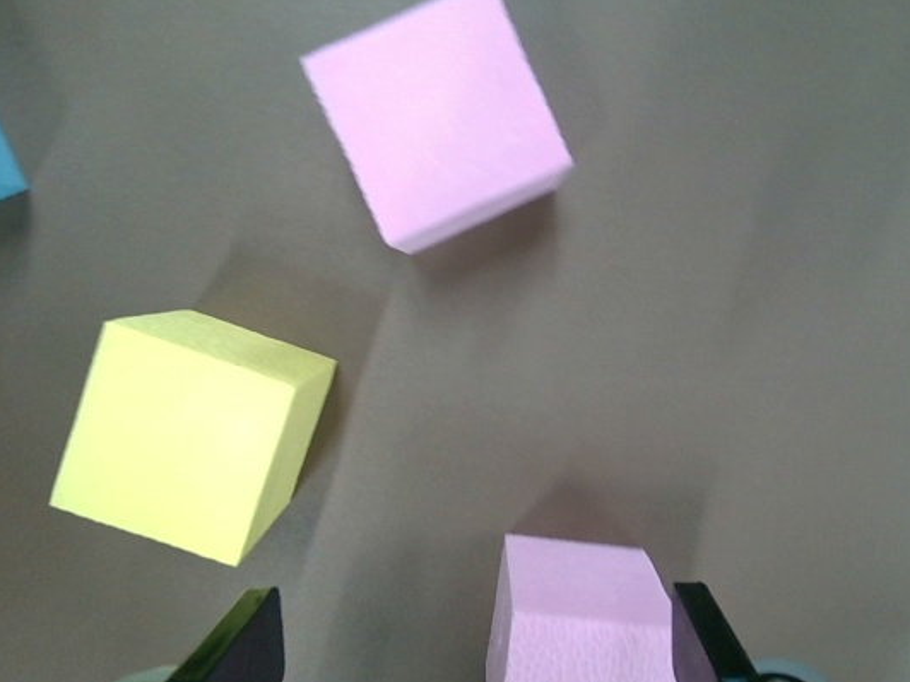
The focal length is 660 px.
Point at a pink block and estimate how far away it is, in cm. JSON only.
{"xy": [440, 108], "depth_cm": 19.7}
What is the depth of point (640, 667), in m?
0.214
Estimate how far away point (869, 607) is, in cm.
28.7
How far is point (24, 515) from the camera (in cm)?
26.2
